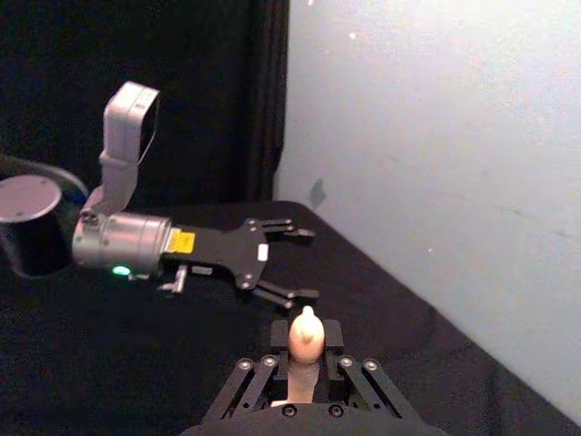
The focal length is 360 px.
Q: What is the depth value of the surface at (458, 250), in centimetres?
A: about 48.6 centimetres
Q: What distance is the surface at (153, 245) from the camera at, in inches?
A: about 12.6 inches
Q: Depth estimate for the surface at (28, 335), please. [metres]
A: about 0.391 metres
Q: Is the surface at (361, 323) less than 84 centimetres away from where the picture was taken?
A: yes
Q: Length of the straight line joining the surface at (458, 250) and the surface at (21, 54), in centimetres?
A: about 87.5 centimetres
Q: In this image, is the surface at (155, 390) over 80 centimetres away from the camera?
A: no
